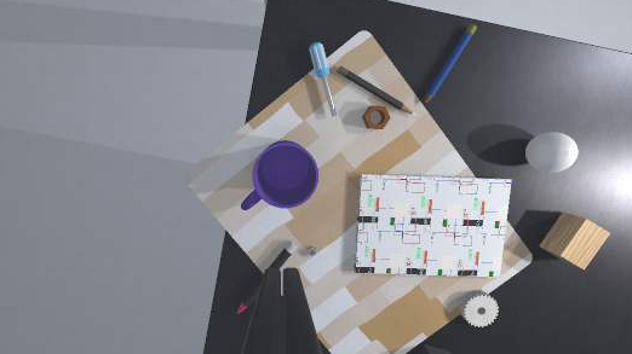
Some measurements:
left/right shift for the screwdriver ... 5.7 cm to the right
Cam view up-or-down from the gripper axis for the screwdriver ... up
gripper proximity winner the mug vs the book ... the mug
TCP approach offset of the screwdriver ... 32.8 cm
